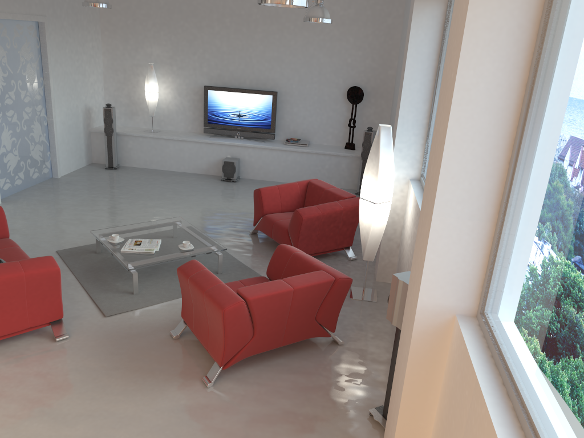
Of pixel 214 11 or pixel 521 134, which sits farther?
pixel 214 11

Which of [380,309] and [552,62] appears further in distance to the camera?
[380,309]

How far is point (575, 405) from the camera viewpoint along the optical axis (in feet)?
4.99

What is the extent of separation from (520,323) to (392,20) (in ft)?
25.4

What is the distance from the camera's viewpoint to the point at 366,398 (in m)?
3.76

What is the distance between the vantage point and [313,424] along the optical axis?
3.48 m

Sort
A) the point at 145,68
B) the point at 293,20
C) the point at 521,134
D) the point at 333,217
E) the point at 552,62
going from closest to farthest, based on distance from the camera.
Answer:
1. the point at 552,62
2. the point at 521,134
3. the point at 333,217
4. the point at 293,20
5. the point at 145,68

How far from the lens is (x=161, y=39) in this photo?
9.33 m

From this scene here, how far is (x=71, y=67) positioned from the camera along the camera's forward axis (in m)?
8.59

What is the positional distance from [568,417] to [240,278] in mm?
4152

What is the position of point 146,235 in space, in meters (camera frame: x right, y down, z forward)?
(-1.63, 0.19, 5.67)

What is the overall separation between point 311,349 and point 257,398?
0.78 metres

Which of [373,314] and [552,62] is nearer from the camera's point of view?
[552,62]

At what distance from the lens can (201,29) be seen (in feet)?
30.1

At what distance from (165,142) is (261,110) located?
187cm

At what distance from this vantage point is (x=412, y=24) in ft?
15.6

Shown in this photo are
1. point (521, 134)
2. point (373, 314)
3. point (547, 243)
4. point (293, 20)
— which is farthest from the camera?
point (293, 20)

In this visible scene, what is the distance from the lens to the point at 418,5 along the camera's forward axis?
470cm

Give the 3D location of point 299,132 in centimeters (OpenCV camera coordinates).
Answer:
(13, -164, 955)

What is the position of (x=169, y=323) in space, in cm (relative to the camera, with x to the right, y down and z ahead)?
(-110, 94, 455)

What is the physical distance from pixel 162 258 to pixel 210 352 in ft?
5.11

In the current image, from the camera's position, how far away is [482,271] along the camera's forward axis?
2513mm

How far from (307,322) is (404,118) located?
2303 millimetres
